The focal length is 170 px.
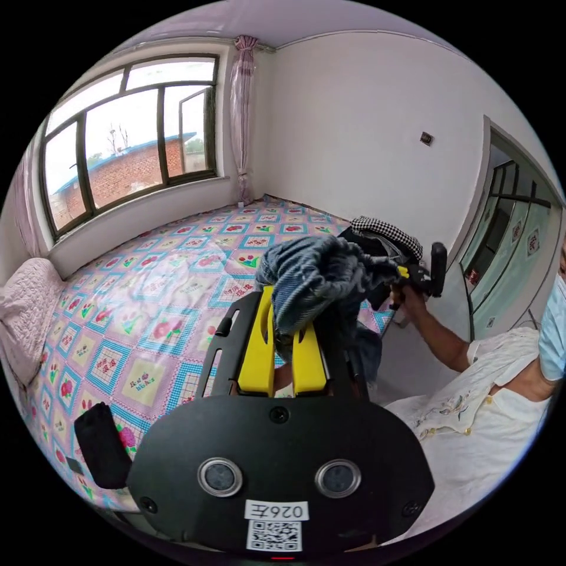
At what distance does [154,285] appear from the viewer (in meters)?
0.834

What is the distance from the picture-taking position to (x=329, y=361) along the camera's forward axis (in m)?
0.071

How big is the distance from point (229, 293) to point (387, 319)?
2.639 ft

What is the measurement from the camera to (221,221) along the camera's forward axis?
5.077ft

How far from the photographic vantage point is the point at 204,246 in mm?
1172

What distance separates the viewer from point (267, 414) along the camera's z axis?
0.046 m

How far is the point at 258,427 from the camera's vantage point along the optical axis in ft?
0.138

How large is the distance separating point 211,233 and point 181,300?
2.680 ft

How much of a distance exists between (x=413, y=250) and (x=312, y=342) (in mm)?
1133

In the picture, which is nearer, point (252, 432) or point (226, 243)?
point (252, 432)

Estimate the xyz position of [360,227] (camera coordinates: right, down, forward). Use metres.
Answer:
(0.496, -0.398, 0.980)

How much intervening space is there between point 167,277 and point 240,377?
43.00 inches

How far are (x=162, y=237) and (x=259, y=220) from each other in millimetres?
979

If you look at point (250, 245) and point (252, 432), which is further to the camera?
point (250, 245)

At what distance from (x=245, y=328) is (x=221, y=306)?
2.414 ft

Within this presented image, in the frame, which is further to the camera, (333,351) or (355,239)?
(355,239)

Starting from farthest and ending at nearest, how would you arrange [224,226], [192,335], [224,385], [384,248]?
[224,226]
[384,248]
[192,335]
[224,385]

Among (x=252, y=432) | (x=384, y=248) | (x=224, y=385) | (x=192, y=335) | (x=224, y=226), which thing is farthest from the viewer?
(x=224, y=226)

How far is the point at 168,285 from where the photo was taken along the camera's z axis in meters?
0.839

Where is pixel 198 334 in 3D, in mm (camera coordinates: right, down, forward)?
(-366, 197, 639)

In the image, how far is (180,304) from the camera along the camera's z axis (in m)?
0.748

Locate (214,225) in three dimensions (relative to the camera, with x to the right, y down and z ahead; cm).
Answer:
(-68.4, -61.3, 147.8)

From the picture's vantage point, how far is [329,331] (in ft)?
0.280
